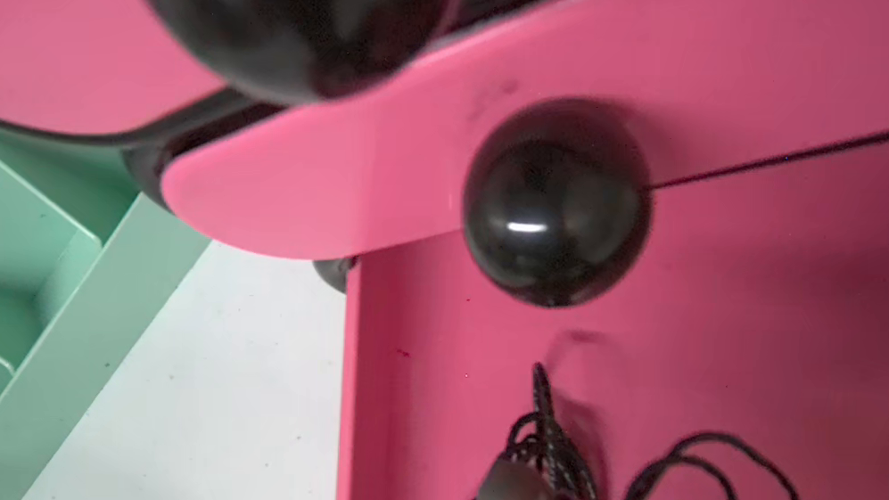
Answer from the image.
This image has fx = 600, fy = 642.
Edge to edge, the knob at (553, 196) spans 2.9 centimetres.
